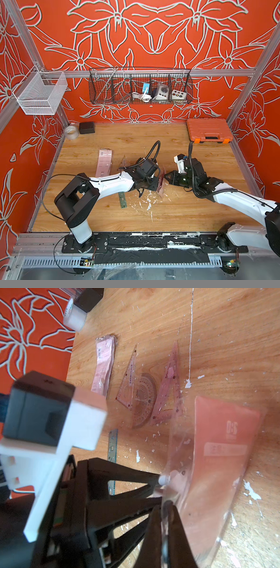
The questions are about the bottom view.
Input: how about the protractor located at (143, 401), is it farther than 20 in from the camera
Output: no
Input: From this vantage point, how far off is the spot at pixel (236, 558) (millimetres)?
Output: 148
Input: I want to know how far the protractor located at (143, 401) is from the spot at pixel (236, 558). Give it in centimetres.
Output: 23.8
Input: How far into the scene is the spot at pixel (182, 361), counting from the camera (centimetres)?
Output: 23.5
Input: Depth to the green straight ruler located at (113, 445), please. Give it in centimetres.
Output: 34.5
